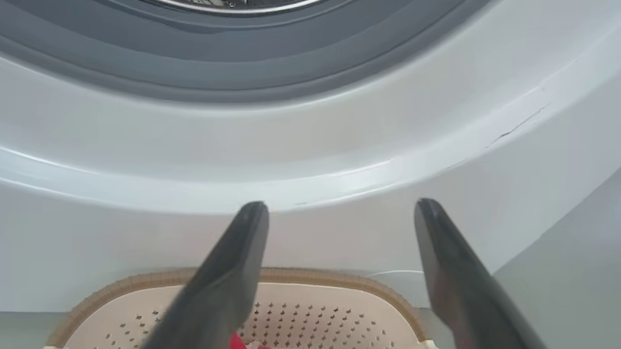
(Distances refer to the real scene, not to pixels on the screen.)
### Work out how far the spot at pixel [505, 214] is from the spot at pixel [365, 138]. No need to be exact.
Just about 148 mm.

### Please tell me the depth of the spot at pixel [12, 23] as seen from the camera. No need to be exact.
It's 184 mm away.

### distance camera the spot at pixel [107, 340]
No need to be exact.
I'd say 327 mm.

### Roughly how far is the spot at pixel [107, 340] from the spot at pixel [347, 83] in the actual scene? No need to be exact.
It's about 291 mm.

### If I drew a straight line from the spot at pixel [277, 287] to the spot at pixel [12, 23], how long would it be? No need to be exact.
267 mm

